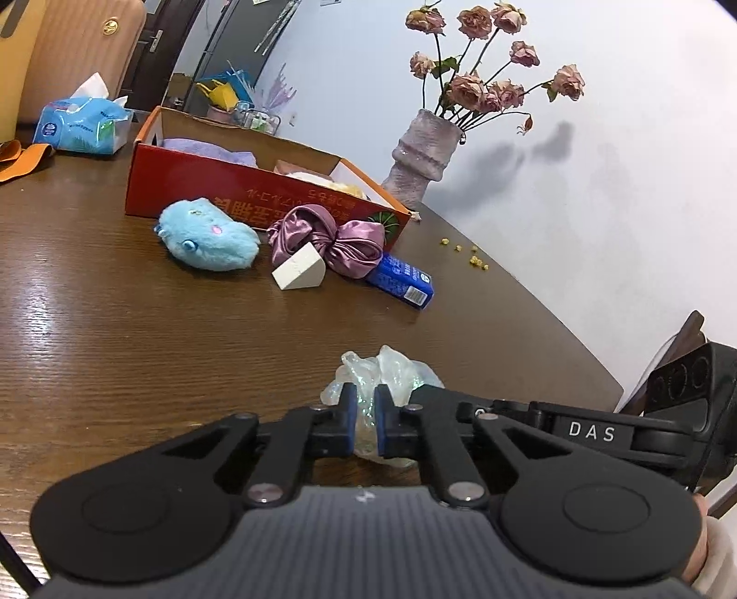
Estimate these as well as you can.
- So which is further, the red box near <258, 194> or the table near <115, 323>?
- The red box.
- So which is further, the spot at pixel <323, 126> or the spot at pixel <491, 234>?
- The spot at pixel <323, 126>.
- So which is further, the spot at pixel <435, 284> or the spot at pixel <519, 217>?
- The spot at pixel <519, 217>.
